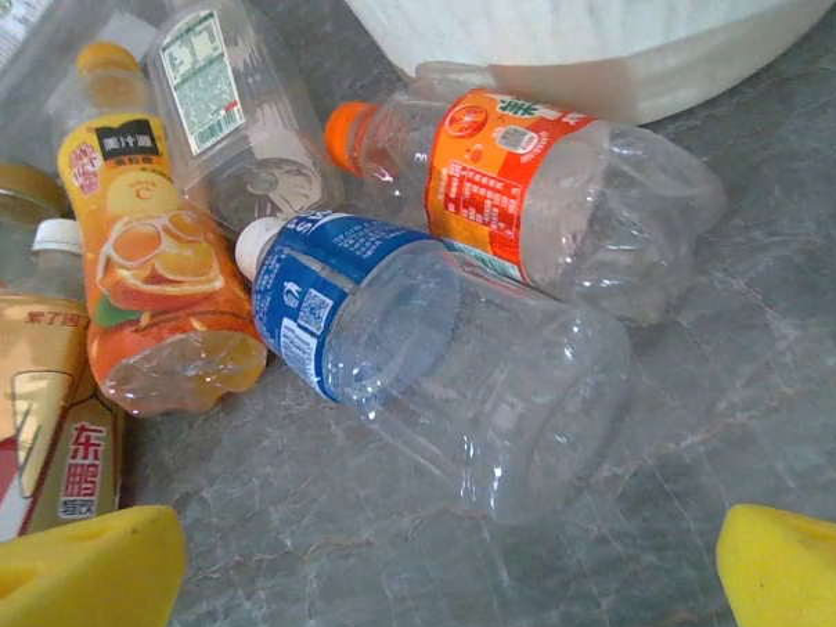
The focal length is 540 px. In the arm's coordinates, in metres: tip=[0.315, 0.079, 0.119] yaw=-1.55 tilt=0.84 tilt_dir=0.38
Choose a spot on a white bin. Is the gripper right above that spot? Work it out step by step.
White bin: at (623, 56)
Going straight down, the gripper lands at: (558, 519)
Error right in the picture ≈ 0.039 m
Error up in the picture ≈ 0.137 m
Picture right, in the arm's axes = (cos(yaw), sin(yaw)) = (cos(-1.55), sin(-1.55)) = (0.021, -1.000)
Picture up, in the arm's axes = (-sin(yaw), cos(yaw)) = (1.000, 0.021)
Move = error right * picture right + error up * picture up = 0.039 * (0.021, -1.000) + 0.137 * (1.000, 0.021) = (0.138, -0.036) m
Goal = tip + move = (0.315, 0.079) + (0.138, -0.036) = (0.453, 0.043) m
Length of the move = sqrt(0.138^2 + (-0.036)^2) = 0.143 m
Lined up (within 0.02 m)? 0.143 >= 0.02, so no
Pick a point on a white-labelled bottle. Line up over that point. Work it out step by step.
White-labelled bottle: at (229, 104)
Going straight down, the gripper lands at: (558, 519)
Error right in the picture ≈ -0.108 m
Error up in the picture ≈ 0.154 m
Picture right, in the arm's axes = (cos(yaw), sin(yaw)) = (cos(-1.55), sin(-1.55)) = (0.021, -1.000)
Picture up, in the arm's axes = (-sin(yaw), cos(yaw)) = (1.000, 0.021)
Move = error right * picture right + error up * picture up = -0.108 * (0.021, -1.000) + 0.154 * (1.000, 0.021) = (0.152, 0.111) m
Goal = tip + move = (0.315, 0.079) + (0.152, 0.111) = (0.467, 0.190) m
Length of the move = sqrt(0.152^2 + 0.111^2) = 0.188 m
Lined up before moving (within 0.02 m)? 0.188 >= 0.02, so no
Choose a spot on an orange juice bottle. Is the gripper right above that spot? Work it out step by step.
Orange juice bottle: at (152, 278)
Going straight down, the gripper lands at: (558, 519)
Error right in the picture ≈ -0.136 m
Error up in the picture ≈ 0.086 m
Picture right, in the arm's axes = (cos(yaw), sin(yaw)) = (cos(-1.55), sin(-1.55)) = (0.021, -1.000)
Picture up, in the arm's axes = (-sin(yaw), cos(yaw)) = (1.000, 0.021)
Move = error right * picture right + error up * picture up = -0.136 * (0.021, -1.000) + 0.086 * (1.000, 0.021) = (0.083, 0.138) m
Goal = tip + move = (0.315, 0.079) + (0.083, 0.138) = (0.398, 0.217) m
Length of the move = sqrt(0.083^2 + 0.138^2) = 0.161 m
Lined up (within 0.02 m)? 0.161 >= 0.02, so no
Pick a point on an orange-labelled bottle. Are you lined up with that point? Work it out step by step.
Orange-labelled bottle: at (539, 194)
Going straight down, the gripper lands at: (558, 519)
Error right in the picture ≈ 0.010 m (measured parallel to the ground, though from here the point appears left of the landing spot)
Error up in the picture ≈ 0.093 m
Picture right, in the arm's axes = (cos(yaw), sin(yaw)) = (cos(-1.55), sin(-1.55)) = (0.021, -1.000)
Picture up, in the arm's axes = (-sin(yaw), cos(yaw)) = (1.000, 0.021)
Move = error right * picture right + error up * picture up = 0.010 * (0.021, -1.000) + 0.093 * (1.000, 0.021) = (0.093, -0.008) m
Goal = tip + move = (0.315, 0.079) + (0.093, -0.008) = (0.408, 0.071) m
Length of the move = sqrt(0.093^2 + (-0.008)^2) = 0.093 m
Lined up (within 0.02 m)? 0.093 >= 0.02, so no
